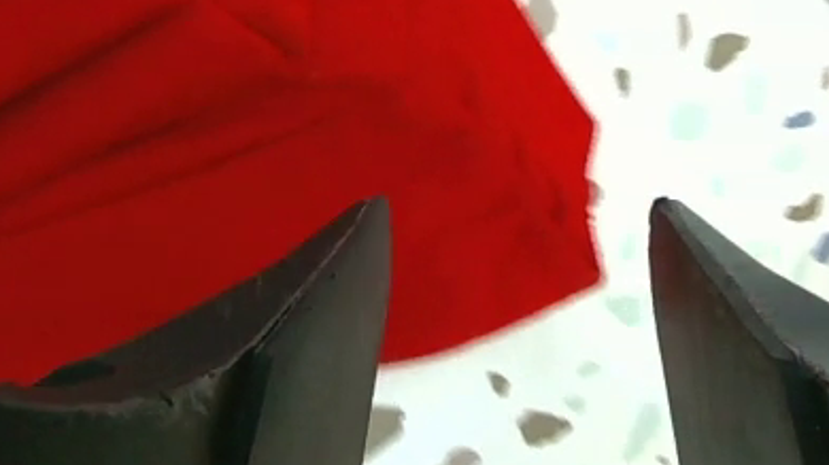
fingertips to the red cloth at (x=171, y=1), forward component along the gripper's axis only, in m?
approximately 0.054 m
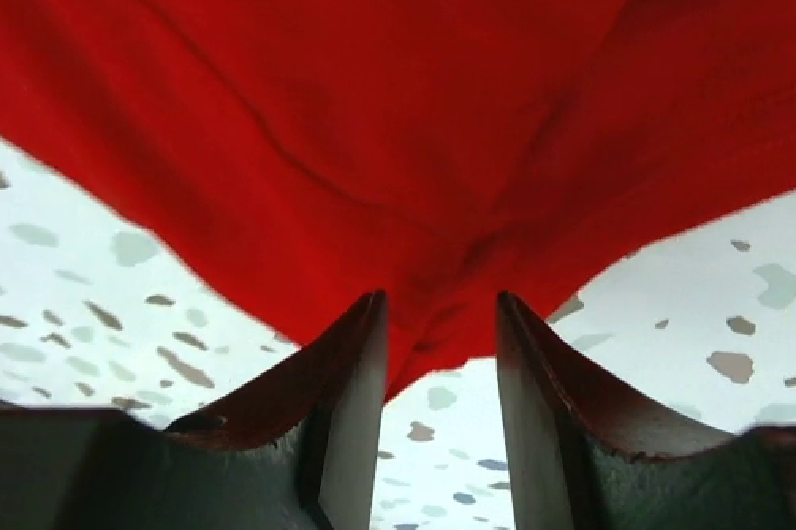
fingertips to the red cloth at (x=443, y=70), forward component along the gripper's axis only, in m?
approximately 0.021 m
